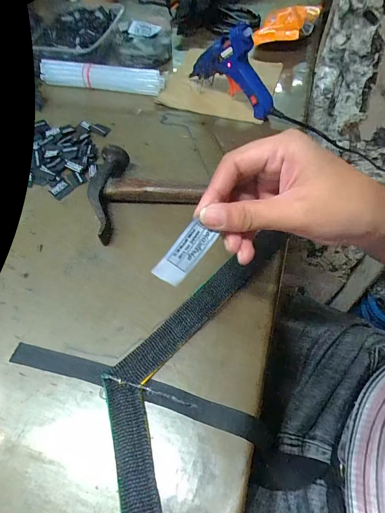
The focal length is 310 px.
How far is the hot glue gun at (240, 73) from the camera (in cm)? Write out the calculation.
Edge pixels: (196, 59), (274, 107)
Actual size ≈ 11.9 cm
Size in the image = sqrt((274 - 196)^2 + (107 - 59)^2) = 92 px
Depth = focal length * actual size / size in the image = 310 * 11.9 / 92 = 40.1 cm
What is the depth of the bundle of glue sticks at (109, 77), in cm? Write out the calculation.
Edge pixels: (40, 72), (164, 84)
Actual size ≈ 18.9 cm
Size in the image = sqrt((164 - 40)^2 + (84 - 72)^2) = 125 px
Depth = focal length * actual size / size in the image = 310 * 18.9 / 125 = 46.9 cm
